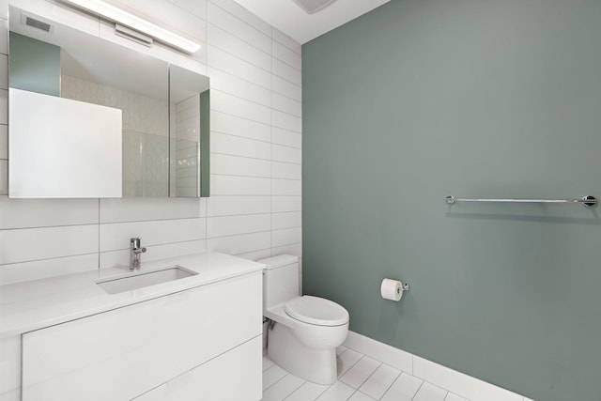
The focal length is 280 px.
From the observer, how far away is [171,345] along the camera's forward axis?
112cm

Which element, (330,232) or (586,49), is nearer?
(586,49)

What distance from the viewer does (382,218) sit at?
2023 mm

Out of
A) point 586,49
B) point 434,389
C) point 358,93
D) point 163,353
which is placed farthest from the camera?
point 358,93

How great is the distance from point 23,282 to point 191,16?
1.65 meters

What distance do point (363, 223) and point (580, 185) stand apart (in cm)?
118

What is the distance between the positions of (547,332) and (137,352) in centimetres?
190

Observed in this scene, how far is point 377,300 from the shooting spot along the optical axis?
2.04 m

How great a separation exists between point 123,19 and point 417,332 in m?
2.48

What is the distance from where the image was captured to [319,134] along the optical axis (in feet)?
7.86

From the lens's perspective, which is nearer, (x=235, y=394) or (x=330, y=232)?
(x=235, y=394)

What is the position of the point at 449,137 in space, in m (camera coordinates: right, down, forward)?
(0.91, -0.39, 1.73)

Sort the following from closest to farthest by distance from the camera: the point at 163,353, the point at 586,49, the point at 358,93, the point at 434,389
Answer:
the point at 163,353 < the point at 586,49 < the point at 434,389 < the point at 358,93

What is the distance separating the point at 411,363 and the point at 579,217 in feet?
4.19

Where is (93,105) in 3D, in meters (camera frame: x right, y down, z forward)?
(-0.96, -0.44, 1.31)

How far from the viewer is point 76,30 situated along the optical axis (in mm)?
1276

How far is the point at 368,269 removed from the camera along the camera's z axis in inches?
82.3

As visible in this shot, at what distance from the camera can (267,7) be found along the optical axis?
6.68 feet

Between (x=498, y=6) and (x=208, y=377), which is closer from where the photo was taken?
(x=208, y=377)

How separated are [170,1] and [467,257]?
7.54 ft

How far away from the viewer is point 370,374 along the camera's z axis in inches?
74.0

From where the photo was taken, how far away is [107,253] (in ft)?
4.61

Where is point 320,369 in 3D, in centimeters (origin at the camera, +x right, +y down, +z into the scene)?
(13, 106, 177)
